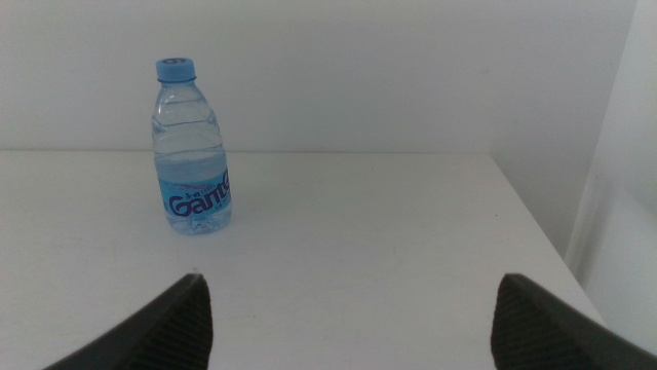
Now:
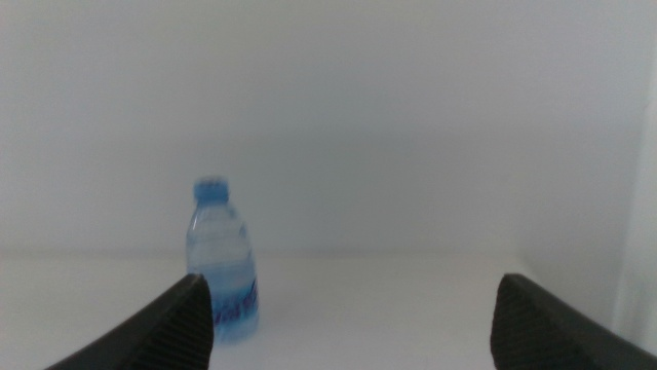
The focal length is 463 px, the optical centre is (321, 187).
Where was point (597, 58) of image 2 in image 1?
out of view
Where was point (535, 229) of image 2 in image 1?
[509, 127]
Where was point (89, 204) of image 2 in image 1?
[46, 97]
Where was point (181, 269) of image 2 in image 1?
[149, 165]
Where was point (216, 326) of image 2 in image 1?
[186, 216]
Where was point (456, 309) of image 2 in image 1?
[427, 202]
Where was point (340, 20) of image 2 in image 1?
out of view
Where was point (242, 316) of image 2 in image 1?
[214, 208]
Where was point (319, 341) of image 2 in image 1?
[292, 231]
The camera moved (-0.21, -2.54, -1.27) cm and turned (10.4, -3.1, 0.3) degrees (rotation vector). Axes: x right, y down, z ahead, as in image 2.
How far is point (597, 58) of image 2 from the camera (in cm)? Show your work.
Match in image 1: out of view, so can't triangulate
Depth by eye ~ 54.9 cm
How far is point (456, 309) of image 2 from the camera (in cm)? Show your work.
Match in image 1: (427, 202)
Lens distortion: small
Without the rotation = (427, 202) rotated by (-10.4, 3.1, -0.3) degrees = (457, 288)
Parallax in y = 288 - 309 = -21 px
Pixels from centre = 288 - 187 = 101 px
Depth = (focal length * move down - pixels from centre * move ahead) / parallax = (463 * (-2.54) - 101 * (-1.27)) / (-21) = (-1176.02 - (-128.27)) / (-21) = -1047.75 / (-21) = 49.9 cm
